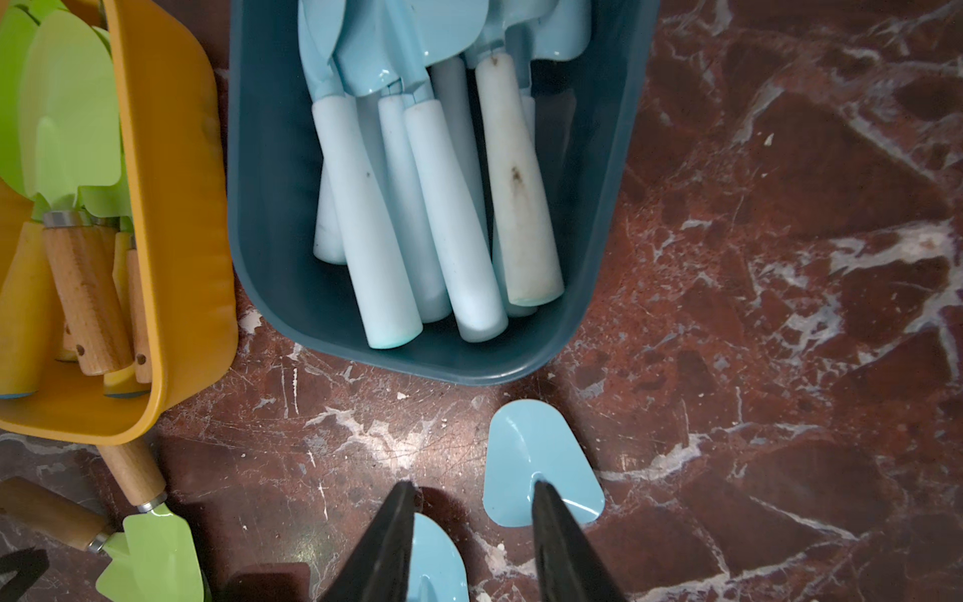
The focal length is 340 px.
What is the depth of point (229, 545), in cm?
27.6
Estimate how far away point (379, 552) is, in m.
0.068
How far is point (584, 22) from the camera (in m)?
0.161
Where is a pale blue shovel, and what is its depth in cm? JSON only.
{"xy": [533, 446], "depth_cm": 20.5}
